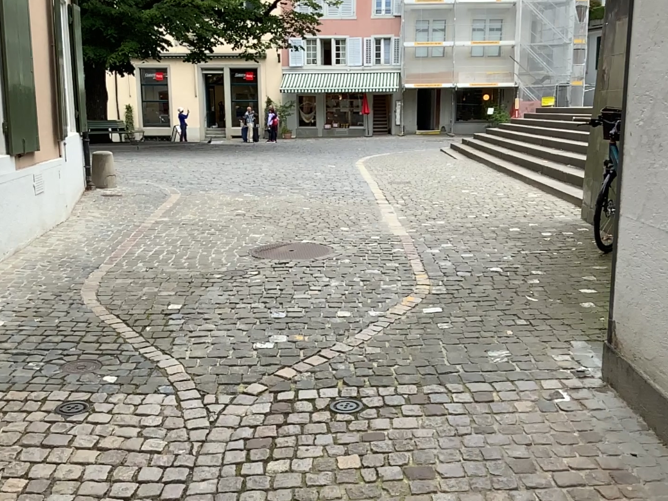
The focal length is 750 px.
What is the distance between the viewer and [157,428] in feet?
10.1

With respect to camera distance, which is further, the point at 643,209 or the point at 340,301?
the point at 340,301

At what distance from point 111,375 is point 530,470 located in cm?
199

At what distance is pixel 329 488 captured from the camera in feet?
8.61

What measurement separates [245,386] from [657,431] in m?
1.75

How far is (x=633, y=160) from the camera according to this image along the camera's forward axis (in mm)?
3104

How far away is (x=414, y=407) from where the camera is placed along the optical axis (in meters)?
3.22

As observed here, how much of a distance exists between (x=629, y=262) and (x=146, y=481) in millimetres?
2112

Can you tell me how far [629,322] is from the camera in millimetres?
3195

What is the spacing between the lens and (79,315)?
4.46 m

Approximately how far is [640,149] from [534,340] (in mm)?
1316

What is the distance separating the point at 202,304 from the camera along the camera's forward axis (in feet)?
15.3

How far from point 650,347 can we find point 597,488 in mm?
711

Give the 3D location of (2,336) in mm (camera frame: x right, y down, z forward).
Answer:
(-1803, 468, 4067)

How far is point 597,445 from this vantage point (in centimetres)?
284

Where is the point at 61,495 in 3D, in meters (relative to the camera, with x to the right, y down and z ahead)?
(-0.93, 0.84, 2.58)

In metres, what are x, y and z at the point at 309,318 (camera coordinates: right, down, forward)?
(-0.15, 0.40, 4.42)

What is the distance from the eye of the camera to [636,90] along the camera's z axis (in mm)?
3050

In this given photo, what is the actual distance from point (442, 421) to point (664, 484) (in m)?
0.85
